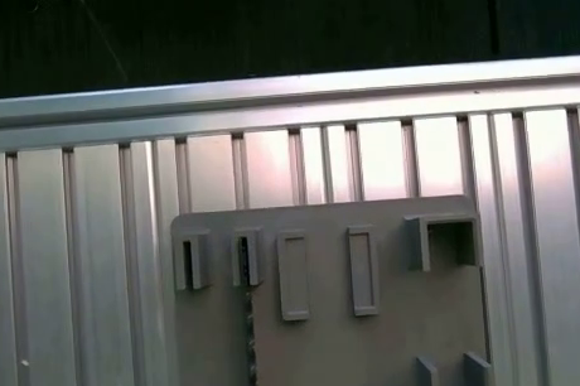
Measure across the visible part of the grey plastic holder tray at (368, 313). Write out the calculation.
Physical span ≈ 20.8 cm
Edge pixels: (177, 350), (485, 331)
Span in pixels = sqrt((485 - 177)^2 + (350 - 331)^2) = 309 px
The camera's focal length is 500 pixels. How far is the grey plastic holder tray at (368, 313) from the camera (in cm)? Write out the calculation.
Depth = focal length * physical span / span in pixels = 500 * 20.8 / 309 = 33.7 cm
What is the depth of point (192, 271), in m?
0.321
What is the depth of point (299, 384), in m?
0.335
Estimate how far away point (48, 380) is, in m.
0.338
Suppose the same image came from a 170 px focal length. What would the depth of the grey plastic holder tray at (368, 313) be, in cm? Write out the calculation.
Depth = focal length * physical span / span in pixels = 170 * 20.8 / 309 = 11.4 cm
